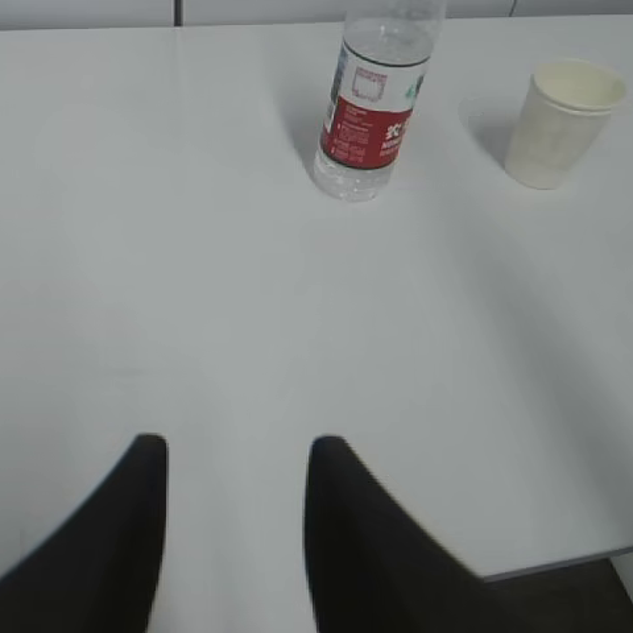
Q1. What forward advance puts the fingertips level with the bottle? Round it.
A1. approximately 0.36 metres

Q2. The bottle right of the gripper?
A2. yes

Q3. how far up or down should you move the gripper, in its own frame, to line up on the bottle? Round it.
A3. up 0.03 metres

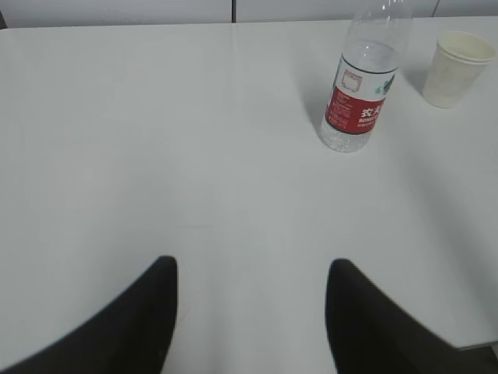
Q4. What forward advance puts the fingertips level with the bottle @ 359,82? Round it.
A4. approximately 0.34 metres

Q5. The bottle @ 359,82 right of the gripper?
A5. yes

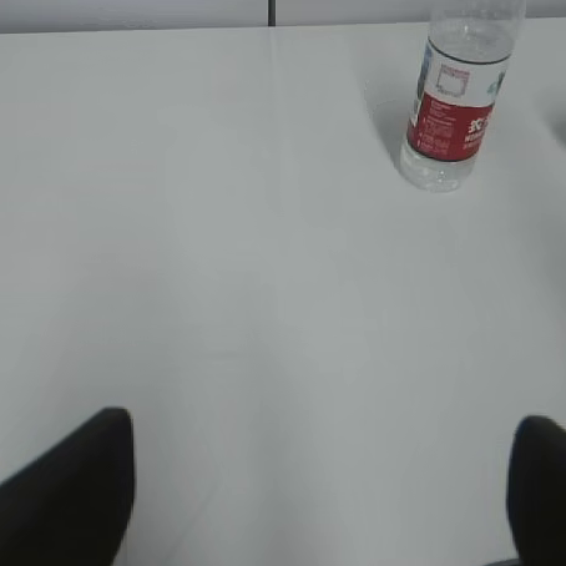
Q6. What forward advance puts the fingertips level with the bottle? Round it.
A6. approximately 0.36 metres

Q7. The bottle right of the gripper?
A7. yes

